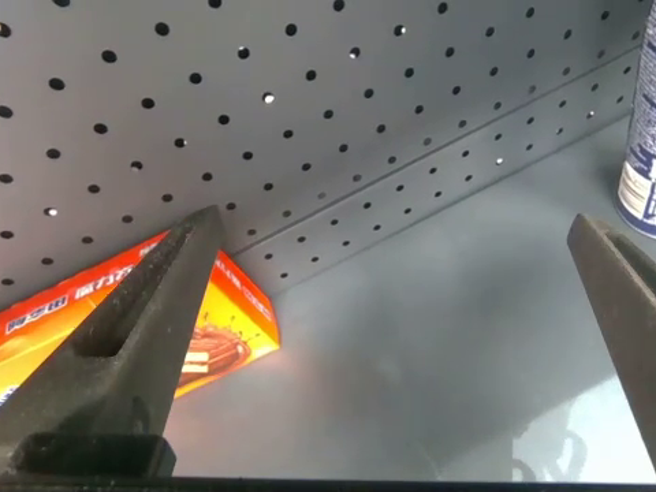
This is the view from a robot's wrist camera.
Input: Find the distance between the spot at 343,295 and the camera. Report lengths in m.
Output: Somewhere near 0.304 m.
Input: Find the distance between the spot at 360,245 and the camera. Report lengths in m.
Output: Somewhere near 0.317 m.
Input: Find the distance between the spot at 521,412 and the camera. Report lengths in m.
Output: Somewhere near 0.228 m.
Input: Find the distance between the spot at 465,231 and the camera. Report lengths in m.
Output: Somewhere near 0.303 m.
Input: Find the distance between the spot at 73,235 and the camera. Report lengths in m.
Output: Somewhere near 0.239 m.
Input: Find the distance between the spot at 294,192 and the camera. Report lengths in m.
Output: Somewhere near 0.269 m.
